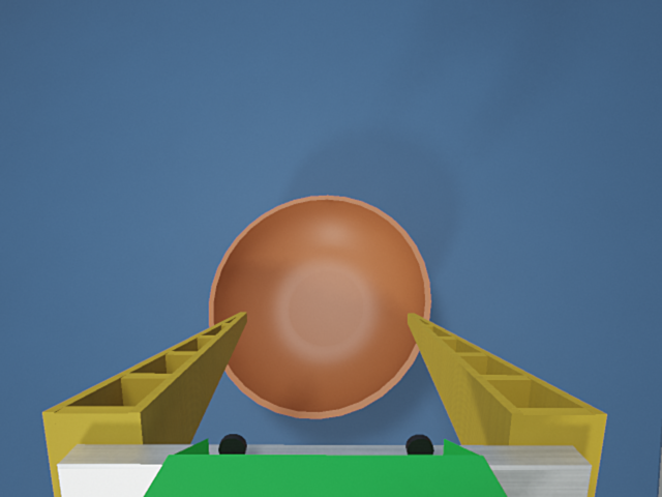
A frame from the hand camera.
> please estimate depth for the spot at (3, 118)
37.3 centimeters
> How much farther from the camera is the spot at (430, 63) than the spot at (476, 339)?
9.0 centimeters
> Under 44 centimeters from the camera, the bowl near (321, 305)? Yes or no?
yes
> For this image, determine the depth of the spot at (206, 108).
32.6 centimeters
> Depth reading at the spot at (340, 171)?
27.3 centimeters
